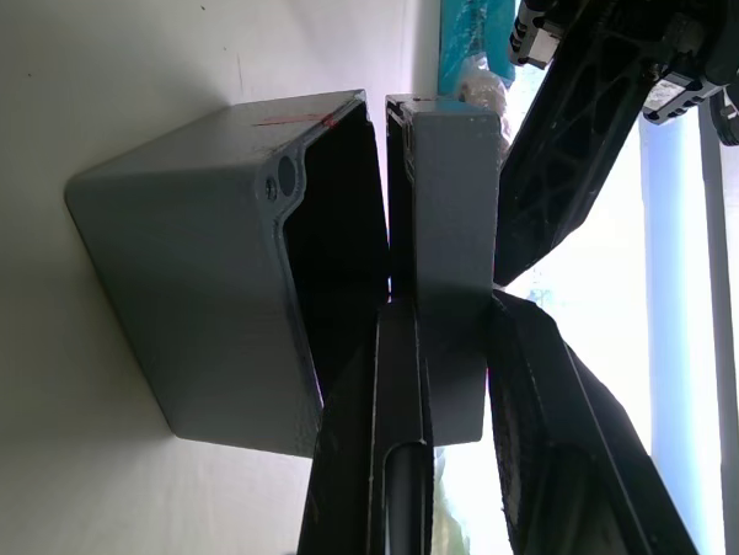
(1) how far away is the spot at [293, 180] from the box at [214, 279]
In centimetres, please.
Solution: Looks like 2.3 centimetres.
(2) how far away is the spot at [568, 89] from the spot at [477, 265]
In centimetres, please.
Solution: Looks like 6.9 centimetres.
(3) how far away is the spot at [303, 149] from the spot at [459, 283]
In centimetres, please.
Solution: Looks like 3.8 centimetres.
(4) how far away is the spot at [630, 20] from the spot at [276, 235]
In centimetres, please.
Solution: Looks like 10.9 centimetres.
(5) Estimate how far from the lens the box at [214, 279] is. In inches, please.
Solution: It's 3.5 inches away.
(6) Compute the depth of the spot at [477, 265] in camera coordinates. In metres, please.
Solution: Somewhere near 0.089 metres.
